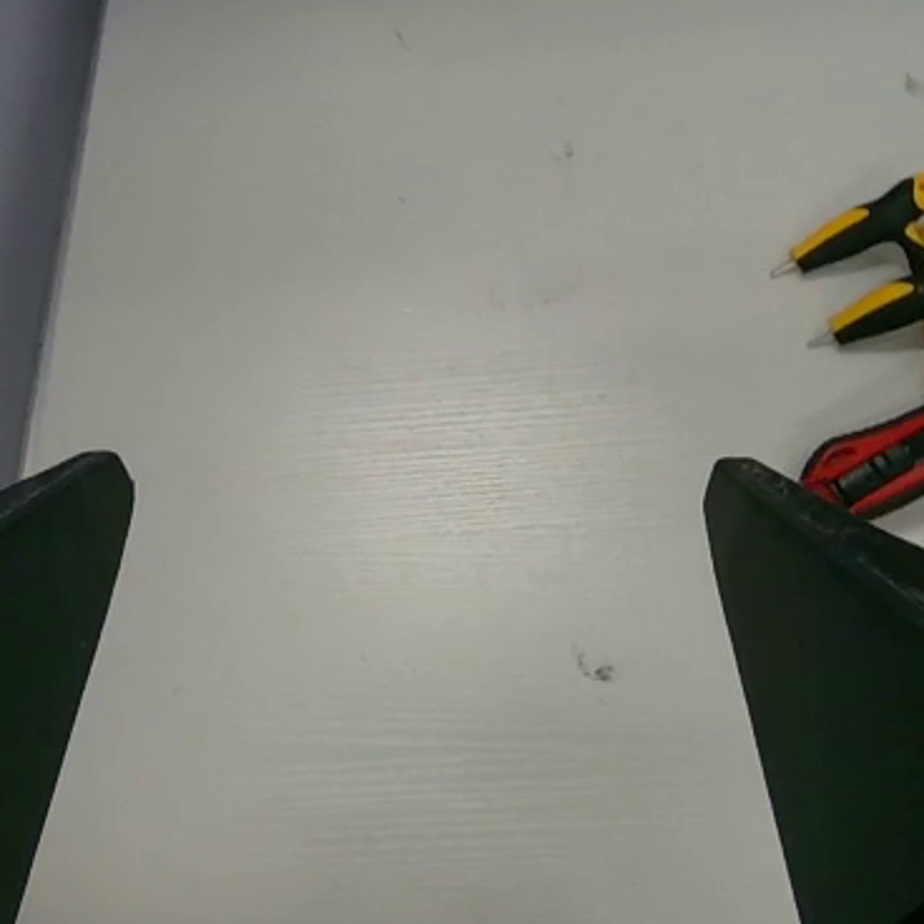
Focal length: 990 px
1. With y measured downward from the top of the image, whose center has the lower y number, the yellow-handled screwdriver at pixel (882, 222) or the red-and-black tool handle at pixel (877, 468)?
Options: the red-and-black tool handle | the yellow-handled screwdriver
the yellow-handled screwdriver
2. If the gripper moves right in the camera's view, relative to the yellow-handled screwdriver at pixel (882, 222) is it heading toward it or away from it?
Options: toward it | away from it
toward it
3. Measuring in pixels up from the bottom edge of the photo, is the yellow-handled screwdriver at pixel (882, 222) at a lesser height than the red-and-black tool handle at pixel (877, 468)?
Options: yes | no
no
